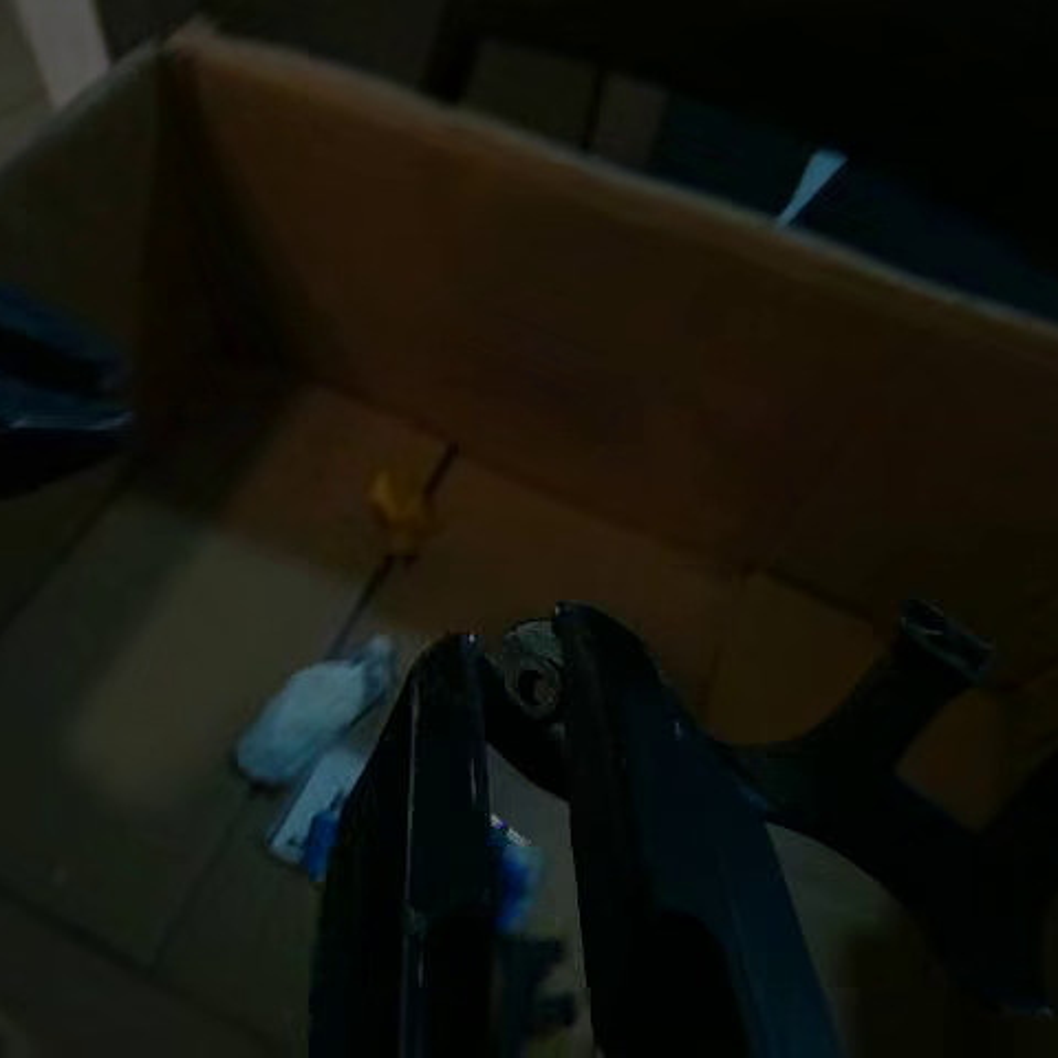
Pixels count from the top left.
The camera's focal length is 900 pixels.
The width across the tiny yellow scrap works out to 2.2 cm.
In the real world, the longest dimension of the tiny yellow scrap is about 3.8 cm.
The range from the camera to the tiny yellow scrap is 37.5 cm.
